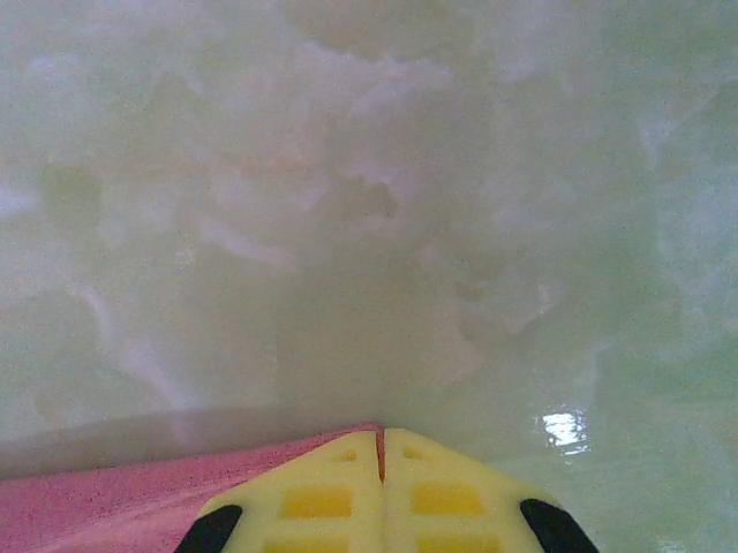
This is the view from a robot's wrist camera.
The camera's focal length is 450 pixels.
### At what distance from the camera does the spot at 665,302 appear? In cm, please. Leave out the unit.
8.3

### Estimate depth: the spot at 287,442. In cm, please. Leave out the unit.
9.6

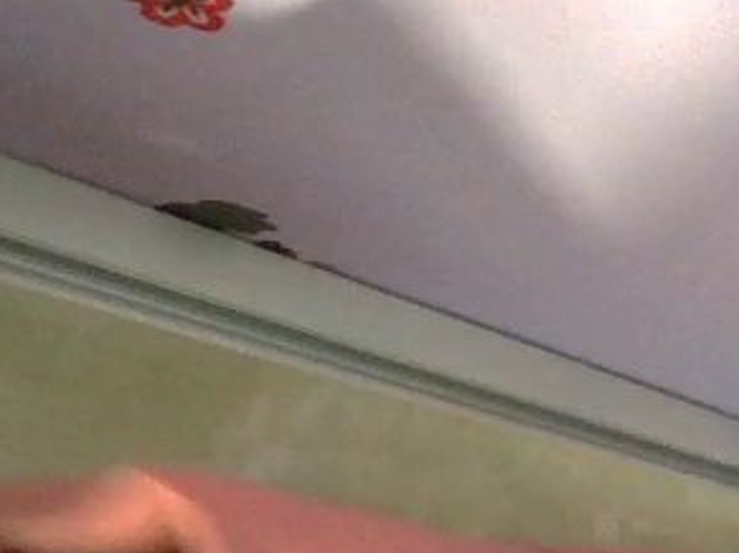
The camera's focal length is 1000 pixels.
### At what distance from the camera does the spot at 346,287 appear? In cm, please. Leave out the unit.
31.4

### Estimate depth: the spot at 440,407. In cm, please. Leave out the unit.
31.2

